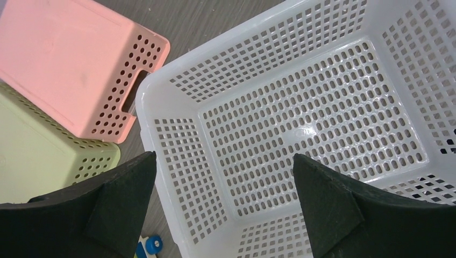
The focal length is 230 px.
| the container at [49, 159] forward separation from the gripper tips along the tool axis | 0.112 meters |
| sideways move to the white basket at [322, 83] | 0.134 meters right |
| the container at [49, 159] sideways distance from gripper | 0.273 meters left |
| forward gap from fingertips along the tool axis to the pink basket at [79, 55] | 0.229 meters |
